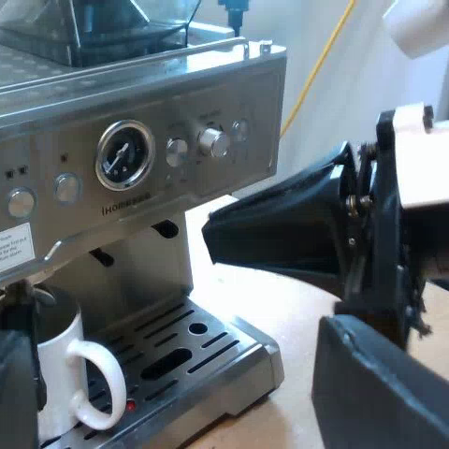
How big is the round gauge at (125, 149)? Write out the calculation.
Physical size: about 4.3 cm
Endpoints: (125, 121), (125, 189)
Size in the image = 189 - 121 = 68 px
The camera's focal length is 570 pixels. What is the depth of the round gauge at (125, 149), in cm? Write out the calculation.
Depth = focal length * physical size / size in the image = 570 * 4.3 / 68 = 36.0 cm
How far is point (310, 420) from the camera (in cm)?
52.8
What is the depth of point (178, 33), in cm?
42.2
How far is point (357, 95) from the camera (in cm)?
137.4
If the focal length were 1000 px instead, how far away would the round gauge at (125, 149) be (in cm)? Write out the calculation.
Depth = focal length * physical size / size in the image = 1000 * 4.3 / 68 = 63.2 cm
